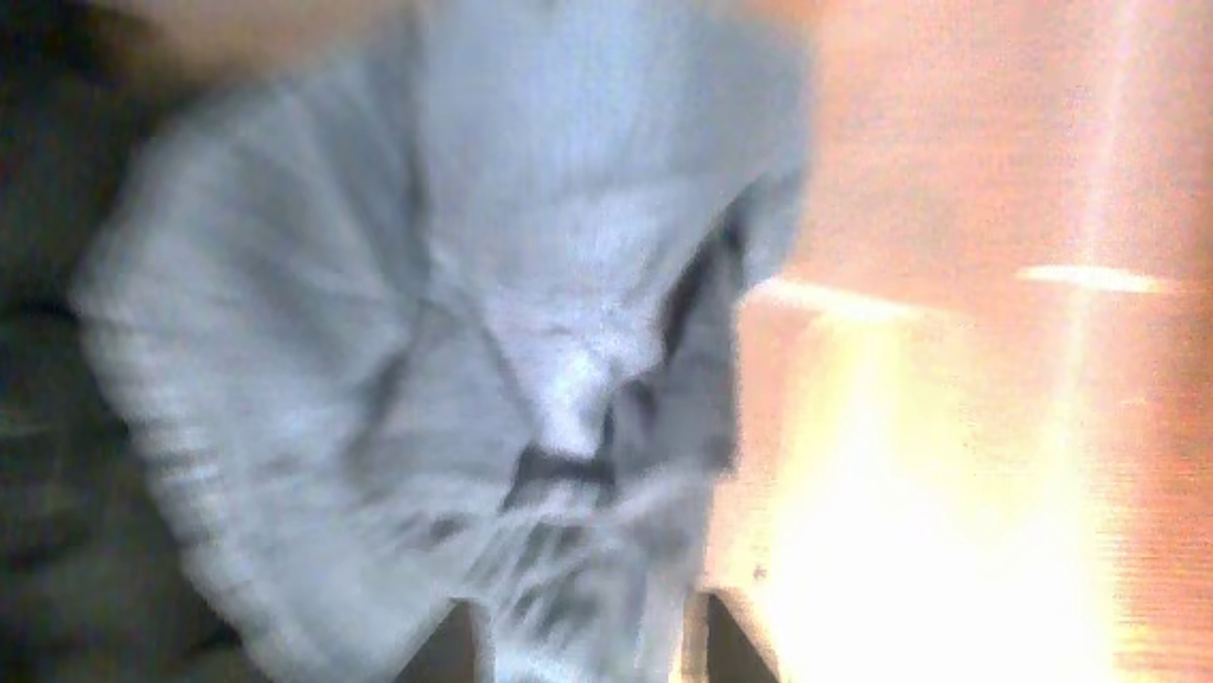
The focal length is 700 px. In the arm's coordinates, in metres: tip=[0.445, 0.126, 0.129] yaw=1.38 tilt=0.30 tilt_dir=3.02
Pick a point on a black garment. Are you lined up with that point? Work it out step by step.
Black garment: pixel (45, 615)
Going straight down, the gripper lands at: (568, 463)
Error right in the picture ≈ -0.154 m
Error up in the picture ≈ -0.049 m
Picture right, in the arm's axes = (cos(yaw), sin(yaw)) = (cos(1.38), sin(1.38)) = (0.190, 0.982)
Picture up, in the arm's axes = (-sin(yaw), cos(yaw)) = (-0.982, 0.190)
Move = error right × picture right + error up × picture up = -0.154 × (0.190, 0.982) + (-0.049) × (-0.982, 0.190) = (0.019, -0.161) m
Target = tip + move = (0.445, 0.126) + (0.019, -0.161) = (0.464, -0.035) m
Distance to move = √(0.019² + (-0.161)²) = 0.162 m
Lined up (within 0.02 m)? 0.162 ≥ 0.02, so no
